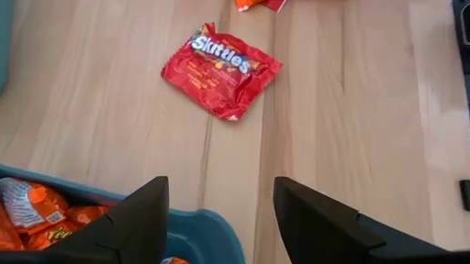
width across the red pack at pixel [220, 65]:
8 cm.
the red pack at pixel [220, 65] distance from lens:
26 cm.
